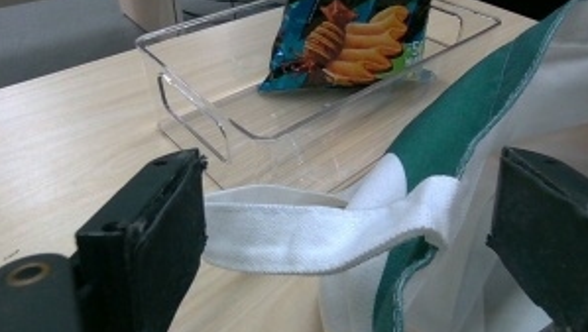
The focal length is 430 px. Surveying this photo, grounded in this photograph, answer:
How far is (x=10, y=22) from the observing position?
76.17 inches

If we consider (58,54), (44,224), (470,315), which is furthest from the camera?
(58,54)

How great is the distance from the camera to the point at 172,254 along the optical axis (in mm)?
81

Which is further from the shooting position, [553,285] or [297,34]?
[297,34]

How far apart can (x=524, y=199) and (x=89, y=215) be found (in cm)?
27.2

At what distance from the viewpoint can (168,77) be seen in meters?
0.284

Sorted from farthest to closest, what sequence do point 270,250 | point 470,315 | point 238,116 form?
point 238,116 > point 470,315 > point 270,250

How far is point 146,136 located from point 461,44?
0.840 ft

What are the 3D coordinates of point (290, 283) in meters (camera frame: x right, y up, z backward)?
(-0.002, -0.067, -0.249)

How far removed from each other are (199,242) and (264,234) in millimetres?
31

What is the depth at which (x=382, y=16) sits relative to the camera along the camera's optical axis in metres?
0.327

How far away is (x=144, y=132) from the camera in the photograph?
350mm

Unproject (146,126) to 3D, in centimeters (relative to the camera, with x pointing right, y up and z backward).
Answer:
(-12.1, 3.3, -35.6)

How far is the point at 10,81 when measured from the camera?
1581 mm

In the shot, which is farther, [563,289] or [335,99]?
[335,99]

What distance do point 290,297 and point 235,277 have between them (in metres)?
0.034

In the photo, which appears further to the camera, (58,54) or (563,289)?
(58,54)

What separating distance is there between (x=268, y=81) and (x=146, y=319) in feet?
1.041

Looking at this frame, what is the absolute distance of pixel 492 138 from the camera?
0.439 ft

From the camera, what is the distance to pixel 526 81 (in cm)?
15.0

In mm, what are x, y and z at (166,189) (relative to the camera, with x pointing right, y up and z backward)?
(-24, -4, -81)

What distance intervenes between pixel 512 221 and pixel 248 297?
7.16 inches

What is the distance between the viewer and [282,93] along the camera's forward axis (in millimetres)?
394
